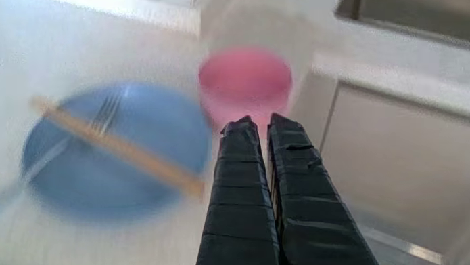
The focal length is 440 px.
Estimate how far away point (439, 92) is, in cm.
62.5
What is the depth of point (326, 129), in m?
0.759
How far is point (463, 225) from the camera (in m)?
0.796
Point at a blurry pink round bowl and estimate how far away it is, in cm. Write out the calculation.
Position in the image: (244, 80)
Endpoints: (198, 83), (289, 97)
Size in pixels = sqrt((289 - 198)^2 + (97 - 83)^2) = 92 px
Actual size ≈ 11.0 cm
Depth = focal length * actual size / size in pixels = 440 * 11.0 / 92 = 52.6 cm
